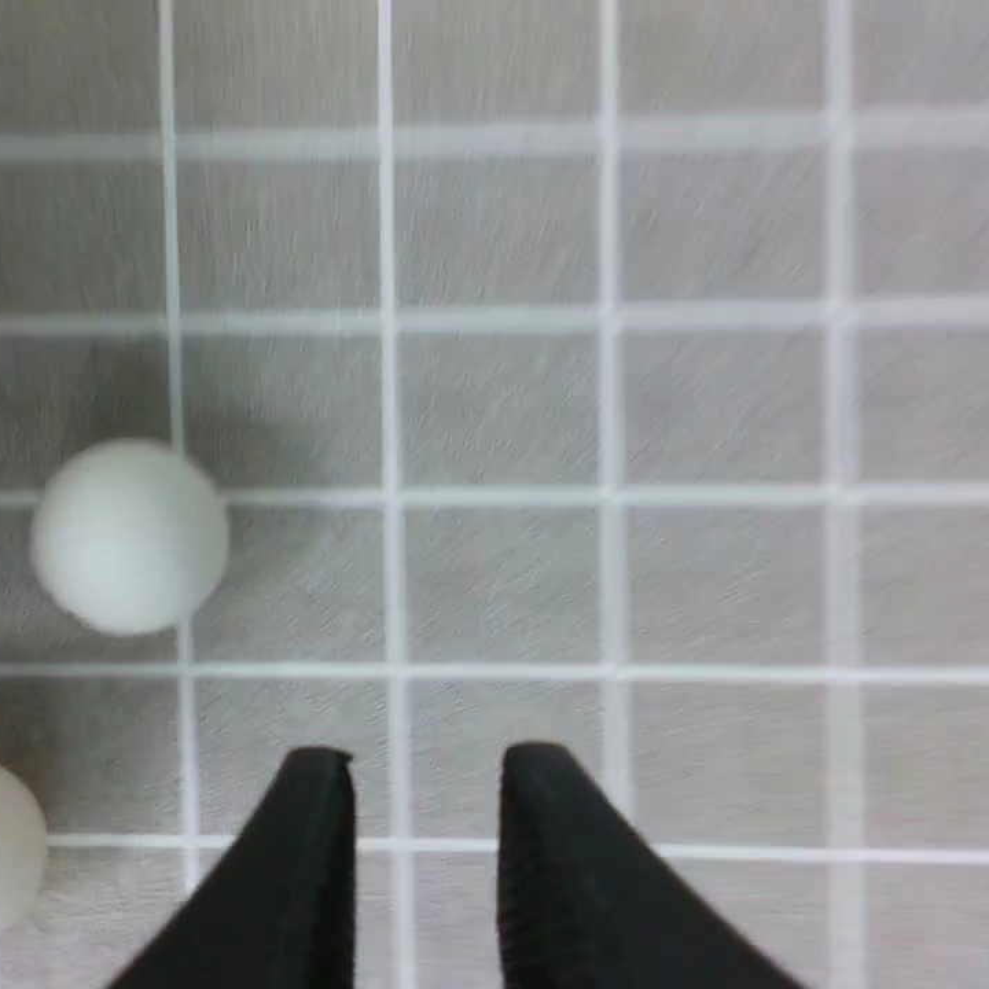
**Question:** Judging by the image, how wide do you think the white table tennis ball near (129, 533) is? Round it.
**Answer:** around 4 cm

